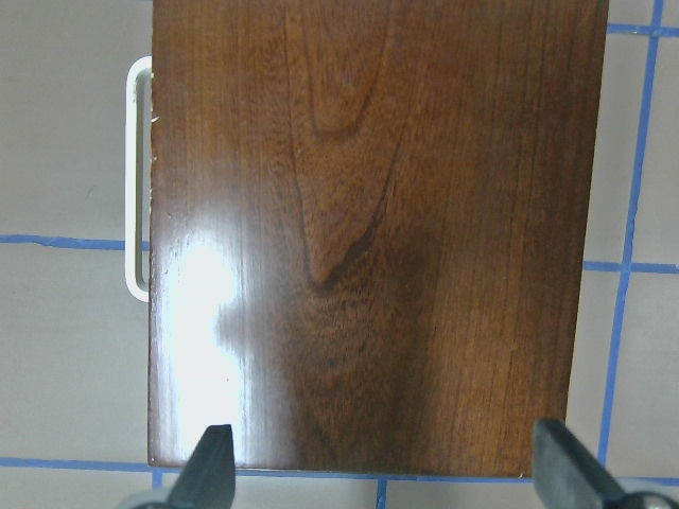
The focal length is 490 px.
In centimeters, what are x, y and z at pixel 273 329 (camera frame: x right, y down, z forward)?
(-4.1, 4.4, 29.4)

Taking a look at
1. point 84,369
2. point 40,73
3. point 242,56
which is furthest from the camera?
point 84,369

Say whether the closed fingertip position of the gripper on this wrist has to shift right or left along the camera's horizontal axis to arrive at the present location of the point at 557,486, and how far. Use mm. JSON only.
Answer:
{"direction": "right", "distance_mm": 44}

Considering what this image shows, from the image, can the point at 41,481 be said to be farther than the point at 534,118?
Yes

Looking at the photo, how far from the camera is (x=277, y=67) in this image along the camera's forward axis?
0.909 feet

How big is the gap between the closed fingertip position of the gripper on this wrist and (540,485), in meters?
0.049

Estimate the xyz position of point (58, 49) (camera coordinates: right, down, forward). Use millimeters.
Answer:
(-274, -200, 473)

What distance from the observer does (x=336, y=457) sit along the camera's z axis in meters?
0.305

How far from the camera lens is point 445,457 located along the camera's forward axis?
12.12 inches

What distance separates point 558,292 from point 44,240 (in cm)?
47.4

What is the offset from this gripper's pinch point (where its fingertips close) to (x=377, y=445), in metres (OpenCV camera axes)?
(0.009, 0.060, 0.145)

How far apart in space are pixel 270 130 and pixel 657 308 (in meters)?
0.470

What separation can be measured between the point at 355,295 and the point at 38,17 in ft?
1.410

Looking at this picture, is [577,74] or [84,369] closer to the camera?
[577,74]

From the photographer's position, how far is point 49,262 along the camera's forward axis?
49.6cm

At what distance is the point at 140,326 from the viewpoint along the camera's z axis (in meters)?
0.506

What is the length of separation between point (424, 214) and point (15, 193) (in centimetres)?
42.4

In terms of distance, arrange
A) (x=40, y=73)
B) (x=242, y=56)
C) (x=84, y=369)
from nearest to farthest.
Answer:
(x=242, y=56) → (x=40, y=73) → (x=84, y=369)

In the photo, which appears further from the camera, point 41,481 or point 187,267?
point 41,481

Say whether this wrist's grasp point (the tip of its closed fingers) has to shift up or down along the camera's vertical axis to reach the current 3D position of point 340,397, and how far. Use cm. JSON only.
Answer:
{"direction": "down", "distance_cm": 2.9}

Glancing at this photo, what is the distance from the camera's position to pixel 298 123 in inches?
11.06

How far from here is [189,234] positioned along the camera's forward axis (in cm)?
28.6

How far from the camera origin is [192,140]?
0.280 meters

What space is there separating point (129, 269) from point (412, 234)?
219 millimetres

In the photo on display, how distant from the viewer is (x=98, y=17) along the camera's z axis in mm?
471

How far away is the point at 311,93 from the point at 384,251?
0.100m

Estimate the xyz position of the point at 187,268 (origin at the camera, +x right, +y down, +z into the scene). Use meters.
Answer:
(-0.091, 0.007, 0.288)
